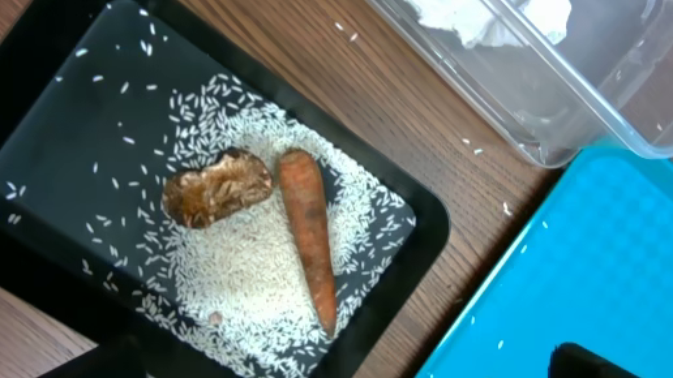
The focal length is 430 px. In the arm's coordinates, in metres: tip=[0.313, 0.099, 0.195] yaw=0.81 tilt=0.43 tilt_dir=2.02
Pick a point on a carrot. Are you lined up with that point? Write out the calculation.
Carrot: pixel (308, 256)
Where the gripper would land: (301, 246)
Offset right in the image ≈ 0.005 m
Offset up in the image ≈ -0.005 m
Image right, in the arm's axes = (cos(yaw), sin(yaw)) = (cos(0.81), sin(0.81)) = (0.689, 0.724)
Image up, in the arm's axes = (-sin(yaw), cos(yaw)) = (-0.724, 0.689)
Move = offset right · image right + offset up · image up = 0.005 · (0.689, 0.724) + (-0.005) · (-0.724, 0.689) = (0.007, 0.000) m
Target = tip + move = (0.313, 0.099) + (0.007, 0.000) = (0.320, 0.099) m
Distance to move = √(0.007² + 0.000²) = 0.007 m
Lined up (within 0.02 m)? 0.007 < 0.02, so yes
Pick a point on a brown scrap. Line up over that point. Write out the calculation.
Brown scrap: pixel (218, 188)
Where the gripper would land: (301, 246)
Offset right in the image ≈ -0.050 m
Offset up in the image ≈ 0.037 m
Image right, in the arm's axes = (cos(yaw), sin(yaw)) = (cos(0.81), sin(0.81)) = (0.689, 0.724)
Image up, in the arm's axes = (-sin(yaw), cos(yaw)) = (-0.724, 0.689)
Move = offset right · image right + offset up · image up = -0.050 · (0.689, 0.724) + 0.037 · (-0.724, 0.689) = (-0.061, -0.011) m
Target = tip + move = (0.313, 0.099) + (-0.061, -0.011) = (0.252, 0.088) m
Distance to move = √((-0.061)² + (-0.011)²) = 0.062 m
Lined up before moving (within 0.02 m)? 0.062 ≥ 0.02, so no
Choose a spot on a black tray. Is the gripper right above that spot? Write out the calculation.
Black tray: pixel (47, 144)
Where the gripper would land: (301, 246)
Offset right in the image ≈ -0.157 m
Offset up in the image ≈ 0.063 m
Image right, in the arm's axes = (cos(yaw), sin(yaw)) = (cos(0.81), sin(0.81)) = (0.689, 0.724)
Image up, in the arm's axes = (-sin(yaw), cos(yaw)) = (-0.724, 0.689)
Move = offset right · image right + offset up · image up = -0.157 · (0.689, 0.724) + 0.063 · (-0.724, 0.689) = (-0.154, -0.070) m
Target = tip + move = (0.313, 0.099) + (-0.154, -0.070) = (0.159, 0.029) m
Distance to move = √((-0.154)² + (-0.070)²) = 0.169 m
Lined up (within 0.02 m)? 0.169 ≥ 0.02, so no
